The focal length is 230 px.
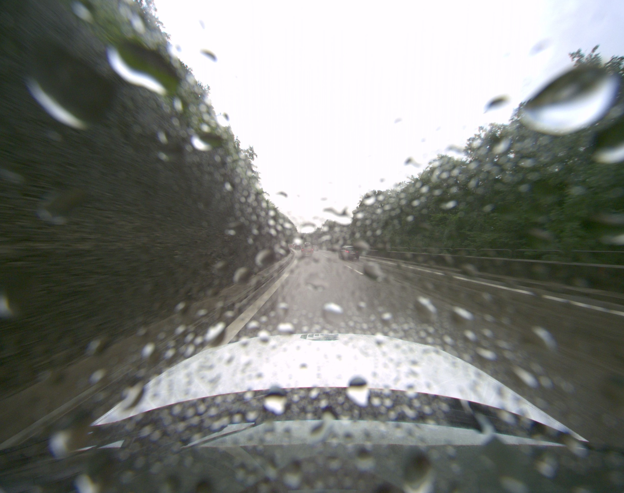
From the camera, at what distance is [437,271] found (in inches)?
492

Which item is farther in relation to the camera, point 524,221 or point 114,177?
point 524,221

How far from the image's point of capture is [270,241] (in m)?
18.9

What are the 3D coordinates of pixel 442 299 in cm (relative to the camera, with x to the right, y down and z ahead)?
(350, 149, 646)

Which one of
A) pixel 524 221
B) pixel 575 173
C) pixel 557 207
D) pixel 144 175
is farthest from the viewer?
pixel 524 221

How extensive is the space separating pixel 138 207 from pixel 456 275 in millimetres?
12015

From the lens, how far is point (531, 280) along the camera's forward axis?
8289mm

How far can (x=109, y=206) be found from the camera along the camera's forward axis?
391 cm

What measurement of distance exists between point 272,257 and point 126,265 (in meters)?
13.8

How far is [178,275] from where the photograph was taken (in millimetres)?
5368

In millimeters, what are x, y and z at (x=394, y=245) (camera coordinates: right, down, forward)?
(13245, 50, 39460)

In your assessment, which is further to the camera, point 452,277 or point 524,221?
point 524,221

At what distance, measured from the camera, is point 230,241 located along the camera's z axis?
30.8ft

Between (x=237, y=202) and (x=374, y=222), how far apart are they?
175 ft

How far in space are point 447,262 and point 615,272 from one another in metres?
7.77

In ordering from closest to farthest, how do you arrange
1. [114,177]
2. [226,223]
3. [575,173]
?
[114,177], [226,223], [575,173]

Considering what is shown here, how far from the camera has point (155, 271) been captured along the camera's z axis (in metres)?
4.61

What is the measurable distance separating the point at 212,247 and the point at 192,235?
111cm

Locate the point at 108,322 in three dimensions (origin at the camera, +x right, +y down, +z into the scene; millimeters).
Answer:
(-3040, 1117, 3420)

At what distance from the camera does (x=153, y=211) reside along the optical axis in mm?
5095

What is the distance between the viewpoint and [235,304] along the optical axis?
6.16 metres

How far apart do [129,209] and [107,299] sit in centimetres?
174

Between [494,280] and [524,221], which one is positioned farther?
[524,221]
